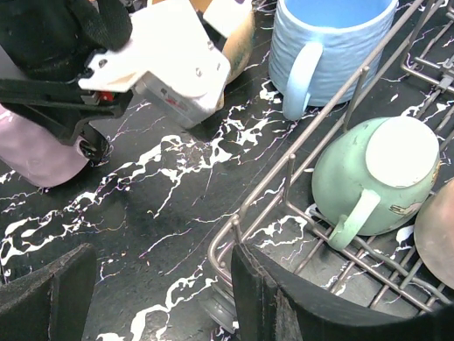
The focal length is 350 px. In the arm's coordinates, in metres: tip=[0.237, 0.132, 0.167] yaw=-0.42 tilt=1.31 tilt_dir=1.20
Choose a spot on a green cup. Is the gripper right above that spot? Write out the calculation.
Green cup: pixel (375, 174)
Where the gripper would land: (204, 304)
Offset right in the picture ≈ 0.123 m
Offset up in the picture ≈ 0.065 m
Picture right, in the arm's axes = (cos(yaw), sin(yaw)) = (cos(-0.42), sin(-0.42)) = (0.913, -0.408)
Picture up, in the arm's axes = (-sin(yaw), cos(yaw)) = (0.408, 0.913)
Move = offset right × picture right + offset up × picture up = 0.123 × (0.913, -0.408) + 0.065 × (0.408, 0.913) = (0.139, 0.009) m
New position = tip + move = (0.237, 0.132) + (0.139, 0.009) = (0.376, 0.141) m
Distance to move = √(0.139² + 0.009²) = 0.139 m
Lined up (within 0.02 m)? 0.139 ≥ 0.02, so no
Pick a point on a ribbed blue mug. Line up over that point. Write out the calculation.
Ribbed blue mug: pixel (324, 36)
Where the gripper would land: (204, 304)
Offset right in the picture ≈ 0.111 m
Offset up in the picture ≈ 0.183 m
Picture right, in the arm's axes = (cos(yaw), sin(yaw)) = (cos(-0.42), sin(-0.42)) = (0.913, -0.408)
Picture up, in the arm's axes = (-sin(yaw), cos(yaw)) = (0.408, 0.913)
Move = offset right × picture right + offset up × picture up = 0.111 × (0.913, -0.408) + 0.183 × (0.408, 0.913) = (0.176, 0.122) m
New position = tip + move = (0.237, 0.132) + (0.176, 0.122) = (0.413, 0.254) m
Distance to move = √(0.176² + 0.122²) = 0.214 m
Lined up to begin with (within 0.02 m)? 0.214 ≥ 0.02, so no
